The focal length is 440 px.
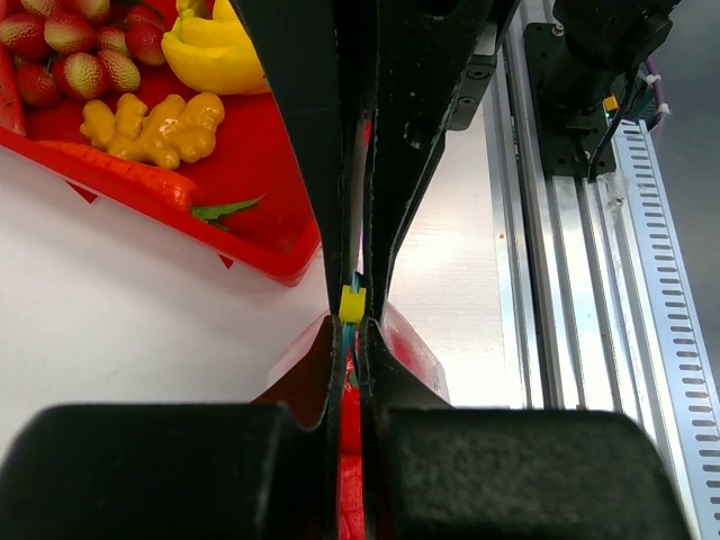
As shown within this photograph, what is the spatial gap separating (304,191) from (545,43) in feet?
1.052

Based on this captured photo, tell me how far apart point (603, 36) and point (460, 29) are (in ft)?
1.145

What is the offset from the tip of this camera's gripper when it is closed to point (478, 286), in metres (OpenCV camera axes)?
(0.104, -0.009, 0.234)

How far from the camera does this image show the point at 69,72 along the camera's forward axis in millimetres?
379

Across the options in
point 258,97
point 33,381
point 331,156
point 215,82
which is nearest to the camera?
point 331,156

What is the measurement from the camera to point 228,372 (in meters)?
0.348

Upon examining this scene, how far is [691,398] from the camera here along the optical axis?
353 mm

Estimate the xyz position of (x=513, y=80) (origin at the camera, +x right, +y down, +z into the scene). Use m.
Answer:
(0.165, -0.210, 0.473)

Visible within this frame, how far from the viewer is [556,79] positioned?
0.427m

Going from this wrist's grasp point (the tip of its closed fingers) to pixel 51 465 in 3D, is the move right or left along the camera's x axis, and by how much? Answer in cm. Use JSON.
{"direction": "left", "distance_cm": 2.0}

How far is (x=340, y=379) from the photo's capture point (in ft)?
0.304

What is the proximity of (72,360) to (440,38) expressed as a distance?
378mm

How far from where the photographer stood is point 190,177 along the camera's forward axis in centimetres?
40.7

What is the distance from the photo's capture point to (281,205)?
1.313ft

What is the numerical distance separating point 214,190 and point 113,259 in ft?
0.348

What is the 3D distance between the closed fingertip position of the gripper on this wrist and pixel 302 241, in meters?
0.169

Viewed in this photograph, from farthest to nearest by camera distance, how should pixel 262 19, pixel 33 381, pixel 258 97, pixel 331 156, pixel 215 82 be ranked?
pixel 258 97, pixel 215 82, pixel 33 381, pixel 331 156, pixel 262 19

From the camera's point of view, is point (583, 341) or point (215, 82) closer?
point (583, 341)

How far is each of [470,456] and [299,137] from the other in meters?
0.098

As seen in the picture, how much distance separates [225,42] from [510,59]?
0.305m

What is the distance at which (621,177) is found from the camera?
16.82 inches

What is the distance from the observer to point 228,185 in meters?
0.405

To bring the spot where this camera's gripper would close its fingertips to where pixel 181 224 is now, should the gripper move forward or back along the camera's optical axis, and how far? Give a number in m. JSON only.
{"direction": "forward", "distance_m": 0.159}

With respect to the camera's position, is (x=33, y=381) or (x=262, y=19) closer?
(x=262, y=19)

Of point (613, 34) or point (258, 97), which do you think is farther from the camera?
point (258, 97)

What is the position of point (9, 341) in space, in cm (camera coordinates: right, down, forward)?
(-28.5, 5.4, 35.1)

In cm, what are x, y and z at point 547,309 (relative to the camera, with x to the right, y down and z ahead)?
(16.1, 3.1, 37.9)
